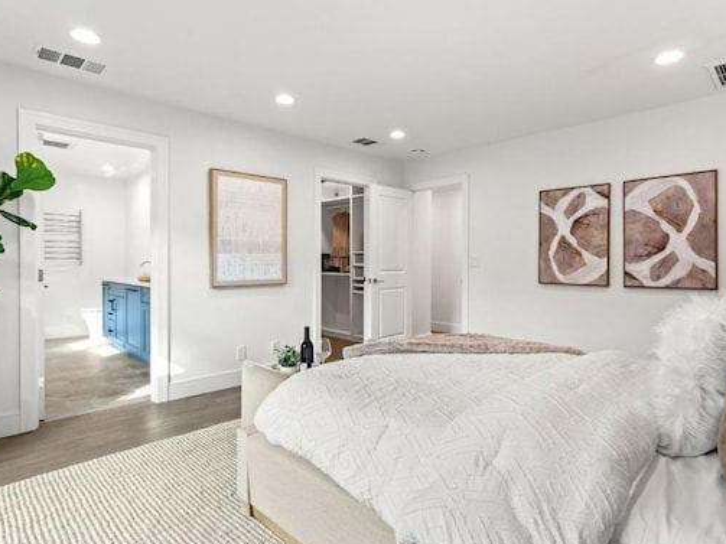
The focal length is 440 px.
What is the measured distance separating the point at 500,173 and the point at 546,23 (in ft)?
8.11

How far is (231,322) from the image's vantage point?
162 inches

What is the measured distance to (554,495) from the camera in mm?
1066

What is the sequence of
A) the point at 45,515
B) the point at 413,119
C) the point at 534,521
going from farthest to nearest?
the point at 413,119 > the point at 45,515 > the point at 534,521

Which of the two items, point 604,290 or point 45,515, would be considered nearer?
point 45,515

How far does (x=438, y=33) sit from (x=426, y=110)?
1.31 meters

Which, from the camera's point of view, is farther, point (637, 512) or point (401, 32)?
point (401, 32)

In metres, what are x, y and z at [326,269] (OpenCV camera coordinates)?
(-0.59, -0.06, 7.07)

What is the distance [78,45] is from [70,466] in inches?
99.9

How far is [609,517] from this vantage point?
1.02 meters

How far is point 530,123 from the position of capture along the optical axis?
4.21 meters

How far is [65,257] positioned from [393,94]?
583 cm

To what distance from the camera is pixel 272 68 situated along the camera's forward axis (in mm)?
2980

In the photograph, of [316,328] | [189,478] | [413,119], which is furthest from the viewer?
[316,328]

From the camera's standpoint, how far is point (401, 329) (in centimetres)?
574

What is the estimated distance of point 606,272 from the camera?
4.09 m

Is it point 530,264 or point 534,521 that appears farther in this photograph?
point 530,264

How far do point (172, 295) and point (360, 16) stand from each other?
105 inches

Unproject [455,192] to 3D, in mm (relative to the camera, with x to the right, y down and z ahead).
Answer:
(1528, -1330, 7280)

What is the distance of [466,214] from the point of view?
16.8 feet

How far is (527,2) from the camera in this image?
7.31ft

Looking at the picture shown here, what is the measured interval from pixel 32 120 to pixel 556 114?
4206mm

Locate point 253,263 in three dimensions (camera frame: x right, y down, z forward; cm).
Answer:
(-107, -9, 422)
